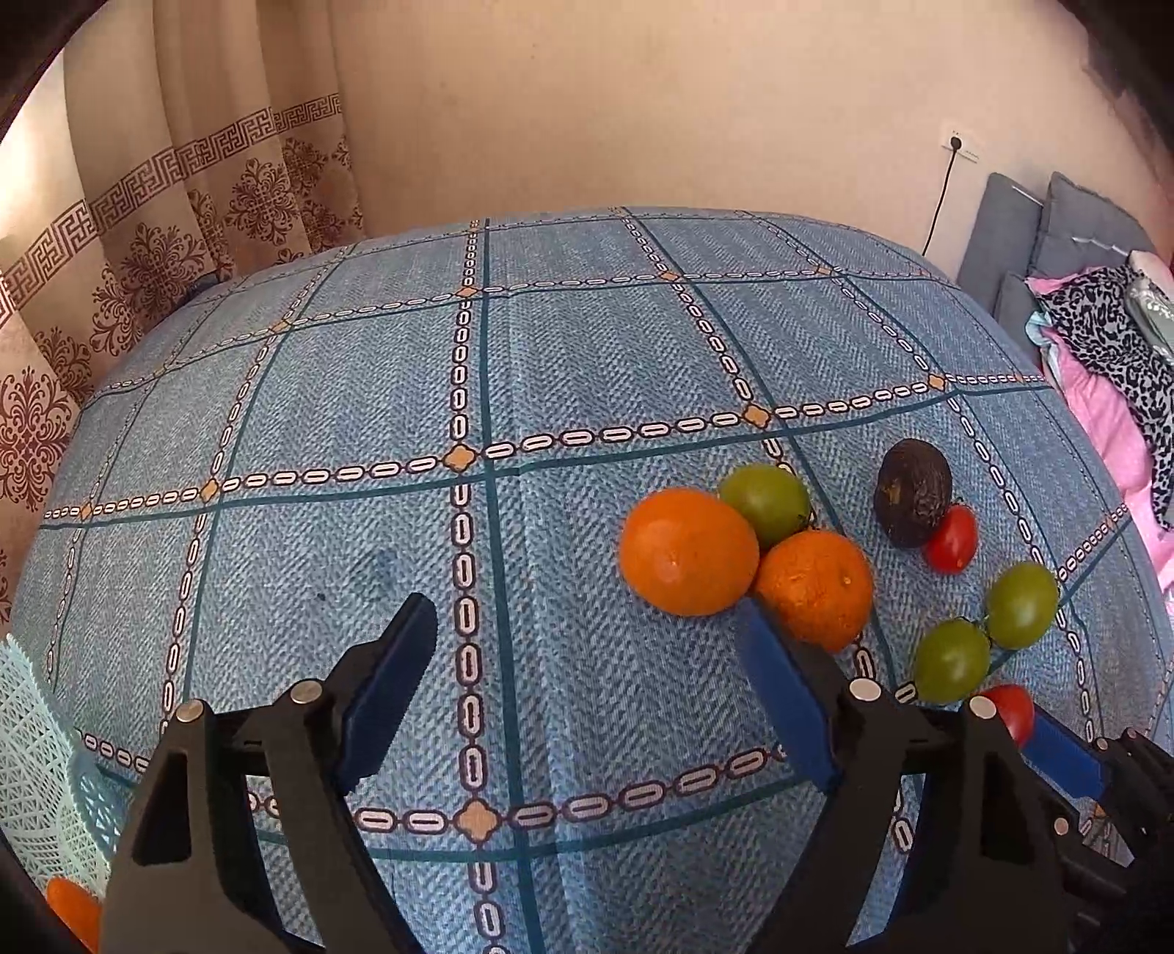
**Question:** From the viewpoint of the camera, is the orange fruit at (x=687, y=548) to the right or left of the red tomato at (x=952, y=548)?
**Answer:** left

**Question:** From the viewpoint of the camera, is the red tomato at (x=952, y=548) to the right or left of the green fruit at (x=772, y=498)?
**Answer:** right

**Question:** Quick one: the orange fruit at (x=687, y=548) narrower than 3 cm? Return a boolean.
**Answer:** False

